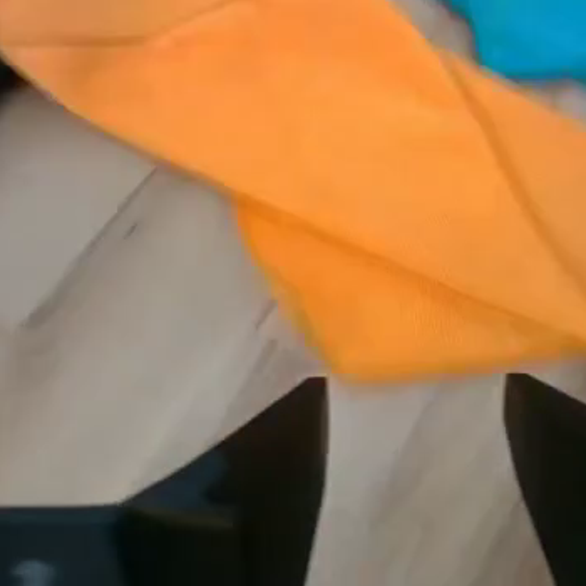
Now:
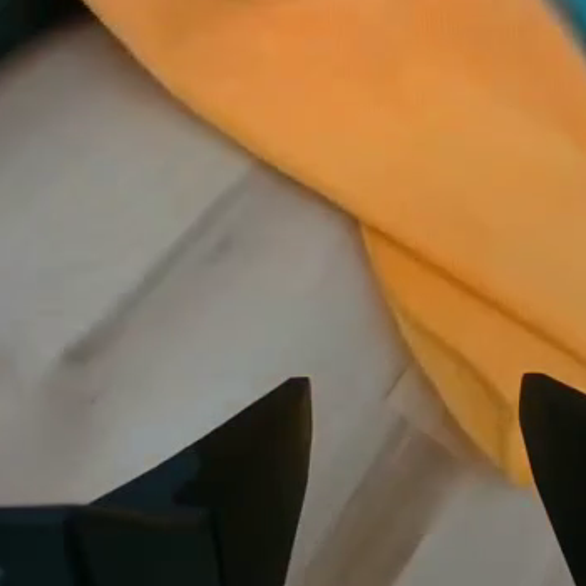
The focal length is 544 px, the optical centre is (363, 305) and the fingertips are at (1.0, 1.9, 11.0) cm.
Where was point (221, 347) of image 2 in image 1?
[135, 304]
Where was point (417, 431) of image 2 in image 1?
[284, 349]
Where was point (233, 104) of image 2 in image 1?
[135, 123]
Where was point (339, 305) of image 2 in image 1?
[222, 263]
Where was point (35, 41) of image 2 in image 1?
out of view
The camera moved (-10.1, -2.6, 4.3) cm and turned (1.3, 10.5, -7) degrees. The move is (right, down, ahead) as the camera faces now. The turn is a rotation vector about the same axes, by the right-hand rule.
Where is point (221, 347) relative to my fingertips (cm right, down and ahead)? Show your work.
In image 1: (135, 304)
Lens distortion: small
Corrected for the turn = (135, 304) rotated by (-1.3, -10.5, 7) degrees = (8, 280)
Disparity in x = 8 - 221 = -213 px
Pixels from centre = 8 - 363 = -355 px
Depth = (focal length * move right - pixels from centre * move ahead) / disparity = (544 * (-10.1) - (-355) * 4.3) / (-213) = (-5494.4 - (-1526.5)) / (-213) = -3967.9 / (-213) = 18.6 cm
Right of the camera = (x - centre x) * depth / focal length = (221 - 363) * 18.6 / 544 = -4.9 cm
Down from the camera = (y - centre y) * depth / focal length = (347 - 305) * 18.6 / 544 = 1.4 cm
From the fingertips = (right, down, depth) - fingertips = (-4.9, 1.4, 18.6) - (1.0, 1.9, 11.0) = (-5.9, -0.5, 7.6) cm
Between the fingers? no
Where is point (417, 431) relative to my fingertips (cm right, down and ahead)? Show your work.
In image 1: (284, 349)
Lens distortion: small
Corrected for the turn = (284, 349) rotated by (-1.3, -10.5, 7) degrees = (172, 347)
Disparity in x = 172 - 417 = -245 px
Pixels from centre = 172 - 363 = -191 px
Depth = (focal length * move right - pixels from centre * move ahead) / disparity = (544 * (-10.1) - (-191) * 4.3) / (-245) = (-5494.4 - (-821.3)) / (-245) = -4673.1 / (-245) = 19.1 cm
Right of the camera = (x - centre x) * depth / focal length = (417 - 363) * 19.1 / 544 = 1.9 cm
Down from the camera = (y - centre y) * depth / focal length = (431 - 305) * 19.1 / 544 = 4.4 cm
From the fingertips = (right, down, depth) - fingertips = (1.9, 4.4, 19.1) - (1.0, 1.9, 11.0) = (0.9, 2.5, 8.1) cm
Between the fingers? no
